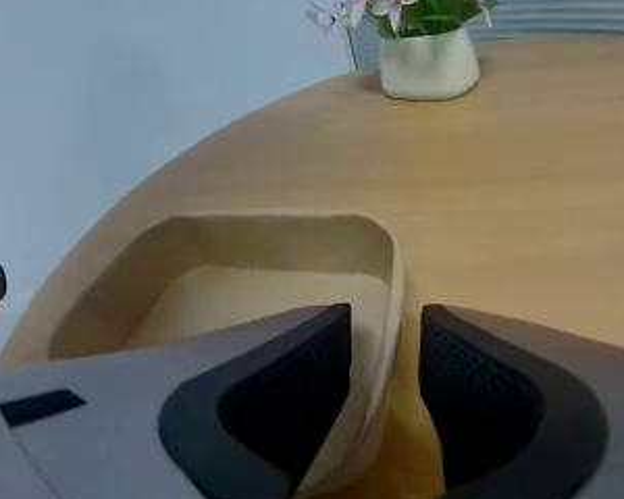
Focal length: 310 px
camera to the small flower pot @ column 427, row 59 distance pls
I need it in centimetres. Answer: 27.7 cm
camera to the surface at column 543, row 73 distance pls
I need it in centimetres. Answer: 27.4 cm
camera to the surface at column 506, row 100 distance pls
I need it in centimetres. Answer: 25.5 cm
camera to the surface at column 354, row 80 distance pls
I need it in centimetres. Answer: 47.5 cm
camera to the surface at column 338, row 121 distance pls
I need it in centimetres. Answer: 33.6 cm
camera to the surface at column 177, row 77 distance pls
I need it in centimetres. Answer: 87.9 cm
